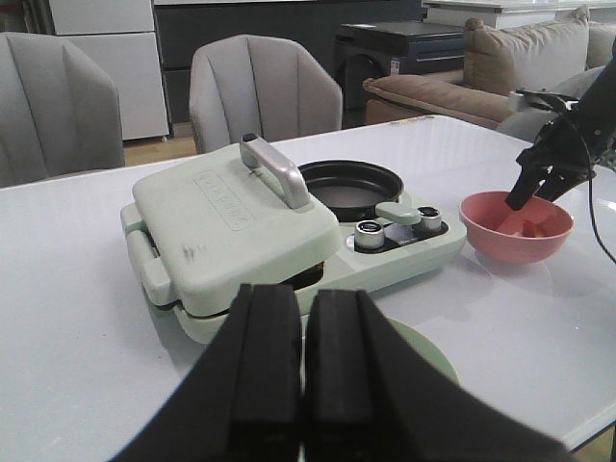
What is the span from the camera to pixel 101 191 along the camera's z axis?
80.6cm

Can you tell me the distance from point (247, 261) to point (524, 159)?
387 millimetres

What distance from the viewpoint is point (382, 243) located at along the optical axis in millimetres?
528

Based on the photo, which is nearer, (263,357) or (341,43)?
(263,357)

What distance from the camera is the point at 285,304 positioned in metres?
0.104

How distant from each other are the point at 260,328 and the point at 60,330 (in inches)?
19.10

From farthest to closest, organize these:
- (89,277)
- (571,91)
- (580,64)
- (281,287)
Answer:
1. (580,64)
2. (571,91)
3. (89,277)
4. (281,287)

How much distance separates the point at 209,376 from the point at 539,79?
218.2 centimetres

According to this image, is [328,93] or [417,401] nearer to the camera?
[417,401]

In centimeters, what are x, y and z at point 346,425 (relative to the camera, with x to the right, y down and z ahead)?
(0.6, 3.5, 7.6)

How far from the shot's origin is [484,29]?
1826 millimetres

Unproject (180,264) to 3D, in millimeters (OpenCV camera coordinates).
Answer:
(-119, 51, 439)

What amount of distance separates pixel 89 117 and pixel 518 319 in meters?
1.522

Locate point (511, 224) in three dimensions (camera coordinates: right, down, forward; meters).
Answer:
(0.279, 0.021, 0.652)

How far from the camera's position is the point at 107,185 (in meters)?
0.831

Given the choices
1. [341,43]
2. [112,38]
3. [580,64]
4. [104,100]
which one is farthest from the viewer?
[112,38]

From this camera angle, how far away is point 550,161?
0.574 m

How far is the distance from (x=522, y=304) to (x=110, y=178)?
69.9 centimetres

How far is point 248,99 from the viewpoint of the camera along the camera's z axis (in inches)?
57.70

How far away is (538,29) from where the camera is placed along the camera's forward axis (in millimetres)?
1973

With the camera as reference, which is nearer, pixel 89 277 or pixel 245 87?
pixel 89 277

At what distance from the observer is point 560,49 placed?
78.96 inches

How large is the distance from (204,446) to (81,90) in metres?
1.739
